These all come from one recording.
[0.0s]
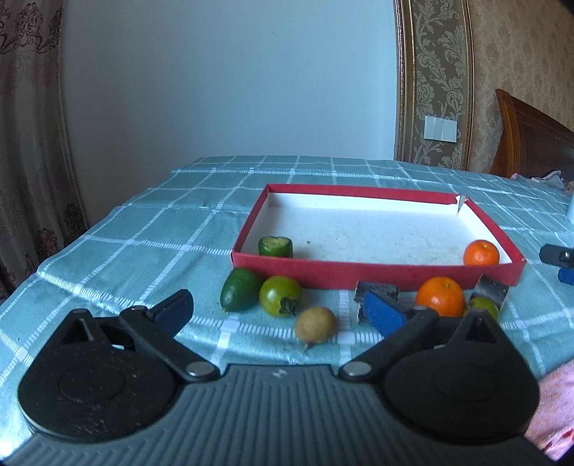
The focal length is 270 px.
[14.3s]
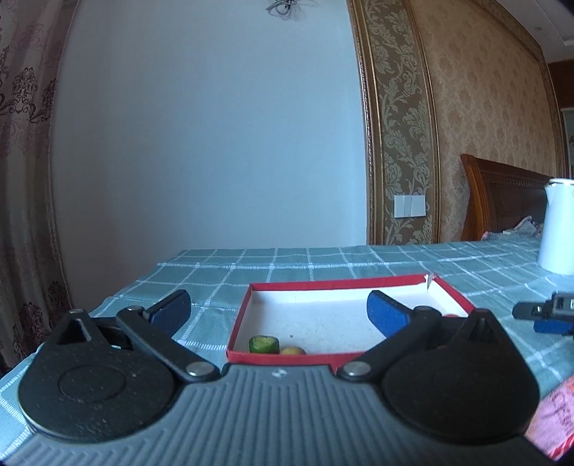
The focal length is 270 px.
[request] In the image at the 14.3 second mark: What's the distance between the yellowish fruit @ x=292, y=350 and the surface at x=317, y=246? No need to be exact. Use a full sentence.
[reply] The surface at x=317, y=246 lies at a distance from the yellowish fruit @ x=292, y=350 of about 76 centimeters.
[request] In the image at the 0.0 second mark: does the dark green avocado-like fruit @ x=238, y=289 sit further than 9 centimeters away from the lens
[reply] yes
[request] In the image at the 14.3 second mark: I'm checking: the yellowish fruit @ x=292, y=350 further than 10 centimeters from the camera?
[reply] yes
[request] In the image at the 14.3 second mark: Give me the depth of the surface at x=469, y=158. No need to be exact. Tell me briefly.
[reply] The depth of the surface at x=469, y=158 is 107 centimeters.
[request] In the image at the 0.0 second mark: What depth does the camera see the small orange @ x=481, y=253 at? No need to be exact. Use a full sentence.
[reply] Along the camera's viewing axis, the small orange @ x=481, y=253 is 22 centimeters out.
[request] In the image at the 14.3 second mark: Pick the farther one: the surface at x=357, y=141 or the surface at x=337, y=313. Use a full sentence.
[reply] Of the surface at x=357, y=141 and the surface at x=337, y=313, the more remote from the camera is the surface at x=357, y=141.
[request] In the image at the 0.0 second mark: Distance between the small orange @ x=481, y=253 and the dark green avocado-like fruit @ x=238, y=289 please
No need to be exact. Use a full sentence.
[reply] Measured point to point, the small orange @ x=481, y=253 and the dark green avocado-like fruit @ x=238, y=289 are 24 centimeters apart.
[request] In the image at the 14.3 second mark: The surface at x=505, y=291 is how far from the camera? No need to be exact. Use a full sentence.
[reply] The surface at x=505, y=291 has a depth from the camera of 36 centimeters.
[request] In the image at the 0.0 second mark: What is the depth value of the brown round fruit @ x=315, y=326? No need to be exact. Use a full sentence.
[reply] From where the picture was taken, the brown round fruit @ x=315, y=326 is about 17 centimeters away.
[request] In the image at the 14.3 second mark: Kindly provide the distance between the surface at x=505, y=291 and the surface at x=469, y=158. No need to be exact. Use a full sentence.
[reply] A string stretched from the surface at x=505, y=291 to the surface at x=469, y=158 would measure 100 centimeters.
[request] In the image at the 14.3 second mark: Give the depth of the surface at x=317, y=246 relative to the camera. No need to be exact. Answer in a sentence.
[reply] The distance between the camera and the surface at x=317, y=246 comes out to 100 centimeters.
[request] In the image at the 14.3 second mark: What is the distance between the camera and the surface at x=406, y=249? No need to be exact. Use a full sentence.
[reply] In camera coordinates, the surface at x=406, y=249 has a depth of 71 centimeters.
